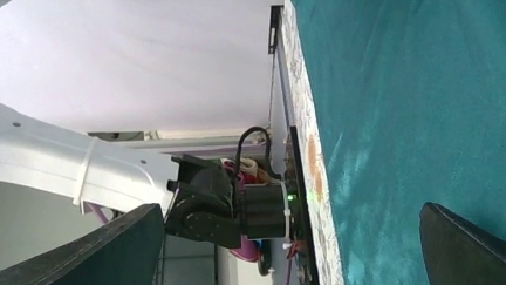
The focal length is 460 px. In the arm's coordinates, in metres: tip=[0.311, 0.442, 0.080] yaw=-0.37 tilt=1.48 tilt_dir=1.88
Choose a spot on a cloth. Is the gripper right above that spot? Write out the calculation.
Cloth: at (443, 103)
Going straight down, the gripper lands at: (460, 209)
Error right in the picture ≈ -0.008 m
Error up in the picture ≈ 0.037 m
Picture right, in the arm's axes = (cos(yaw), sin(yaw)) = (cos(-0.37), sin(-0.37)) = (0.932, -0.362)
Picture up, in the arm's axes = (-sin(yaw), cos(yaw)) = (0.362, 0.932)
Move = error right × picture right + error up × picture up = -0.008 × (0.932, -0.362) + 0.037 × (0.362, 0.932) = (0.006, 0.037) m
Target = tip + move = (0.311, 0.442) + (0.006, 0.037) = (0.317, 0.479) m
Distance to move = √(0.006² + 0.037²) = 0.037 m
Lined up (within 0.02 m)? 0.037 ≥ 0.02, so no
